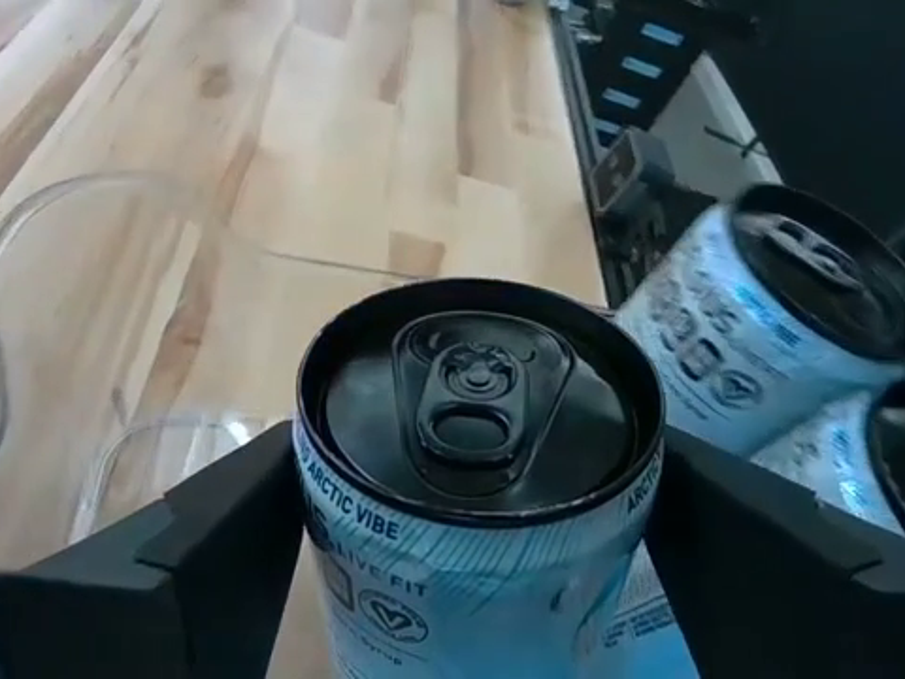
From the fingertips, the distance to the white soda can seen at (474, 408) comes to 22 millimetres.
